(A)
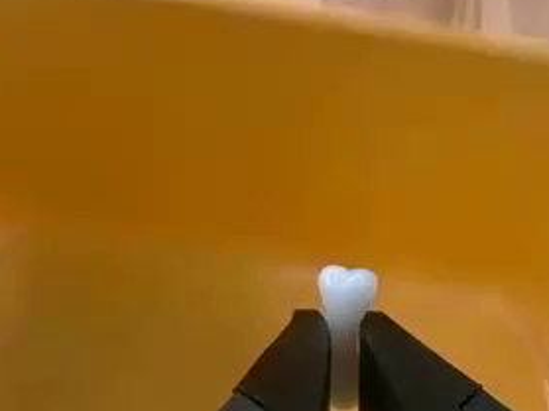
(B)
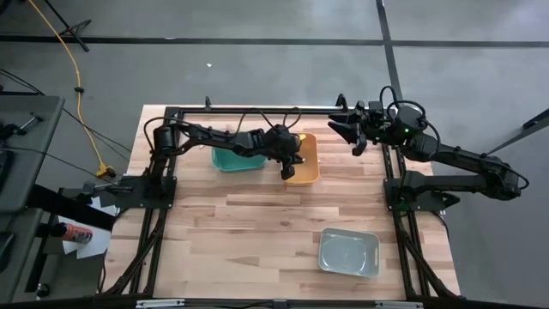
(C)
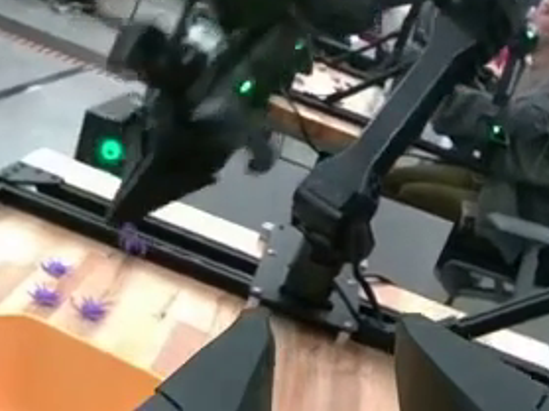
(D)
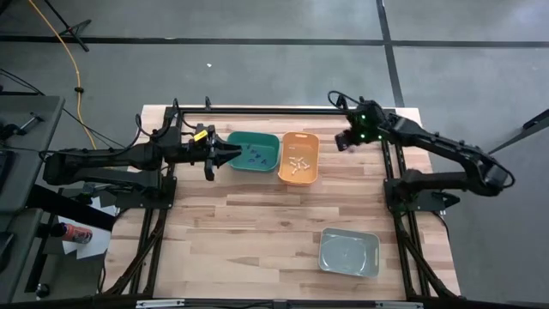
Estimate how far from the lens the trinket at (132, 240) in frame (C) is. 72.4 cm
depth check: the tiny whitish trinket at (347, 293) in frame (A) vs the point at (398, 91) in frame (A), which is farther The point at (398, 91) in frame (A)
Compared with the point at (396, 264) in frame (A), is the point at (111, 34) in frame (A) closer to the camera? Yes
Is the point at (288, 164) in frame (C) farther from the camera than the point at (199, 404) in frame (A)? Yes
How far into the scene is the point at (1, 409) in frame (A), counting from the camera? 14.9 cm
